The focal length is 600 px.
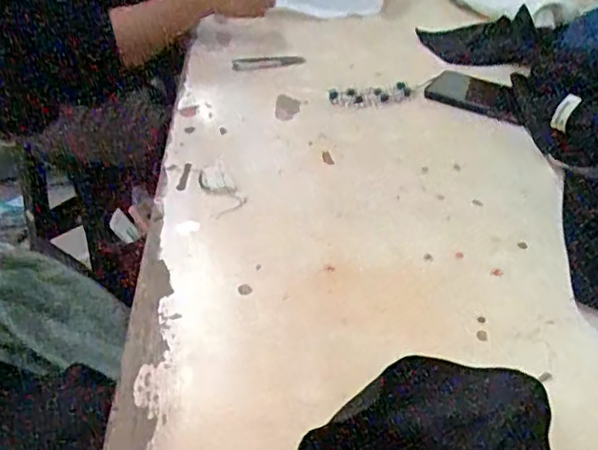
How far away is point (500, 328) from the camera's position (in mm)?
469

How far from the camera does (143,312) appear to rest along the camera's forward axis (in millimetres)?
482

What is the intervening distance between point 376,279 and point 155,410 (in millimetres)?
208

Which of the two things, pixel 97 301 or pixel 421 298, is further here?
pixel 97 301

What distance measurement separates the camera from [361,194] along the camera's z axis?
0.60 meters

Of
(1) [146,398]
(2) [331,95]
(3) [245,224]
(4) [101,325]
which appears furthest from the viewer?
(4) [101,325]

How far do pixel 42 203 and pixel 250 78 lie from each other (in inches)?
49.41

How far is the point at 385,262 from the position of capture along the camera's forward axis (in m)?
0.53

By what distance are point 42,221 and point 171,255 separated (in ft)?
3.56

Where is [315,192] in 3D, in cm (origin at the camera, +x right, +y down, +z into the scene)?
(1.7, -3.3, 60.9)

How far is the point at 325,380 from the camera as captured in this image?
0.42 metres

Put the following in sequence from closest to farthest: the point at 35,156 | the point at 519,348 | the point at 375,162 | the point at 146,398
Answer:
1. the point at 146,398
2. the point at 519,348
3. the point at 375,162
4. the point at 35,156

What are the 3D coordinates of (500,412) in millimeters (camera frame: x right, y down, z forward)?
(120, 111, 356)

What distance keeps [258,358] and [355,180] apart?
24.8 cm

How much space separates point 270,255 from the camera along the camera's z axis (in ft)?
1.74

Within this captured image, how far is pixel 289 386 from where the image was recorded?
16.48 inches

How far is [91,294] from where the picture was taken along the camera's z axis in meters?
1.18

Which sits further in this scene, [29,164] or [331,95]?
[29,164]

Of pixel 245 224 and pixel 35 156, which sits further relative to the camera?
pixel 35 156

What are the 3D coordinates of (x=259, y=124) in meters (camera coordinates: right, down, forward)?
(-0.046, -0.117, 0.697)

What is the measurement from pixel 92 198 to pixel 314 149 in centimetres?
96.7

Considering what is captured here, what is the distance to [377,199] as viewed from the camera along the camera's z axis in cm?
59.3

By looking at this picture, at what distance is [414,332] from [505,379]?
0.321 ft
